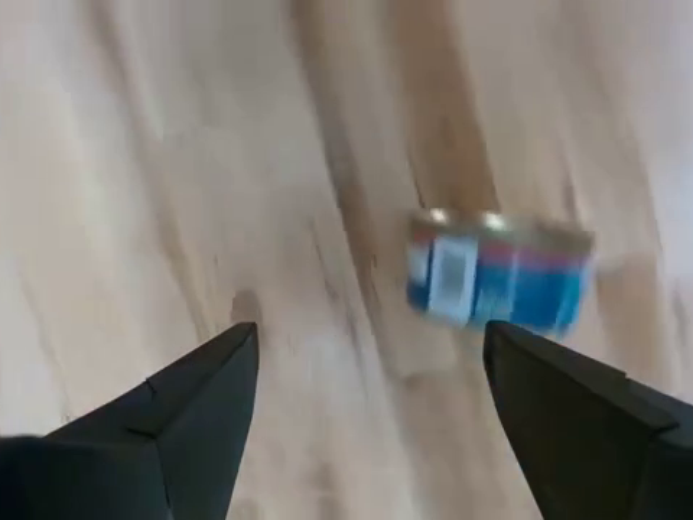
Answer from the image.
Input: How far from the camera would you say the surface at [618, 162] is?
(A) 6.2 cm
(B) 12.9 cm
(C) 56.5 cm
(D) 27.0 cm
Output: D
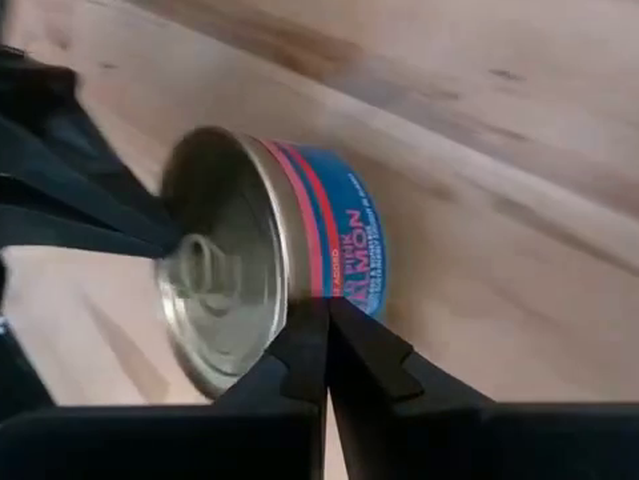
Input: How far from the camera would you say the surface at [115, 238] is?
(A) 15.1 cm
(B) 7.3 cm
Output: A
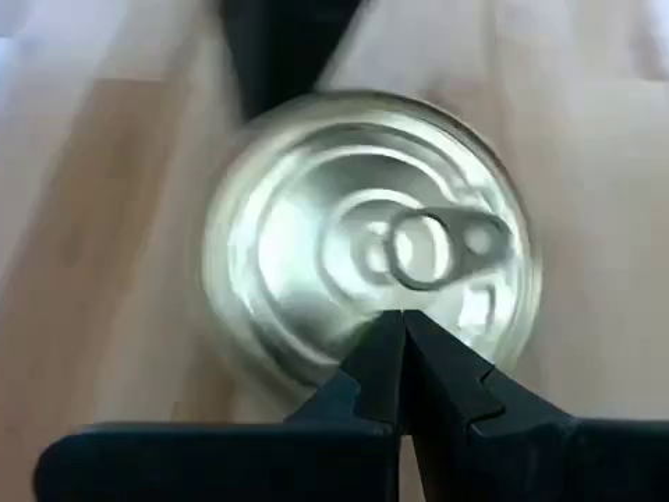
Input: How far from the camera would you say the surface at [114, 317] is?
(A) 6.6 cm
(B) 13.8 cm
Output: B
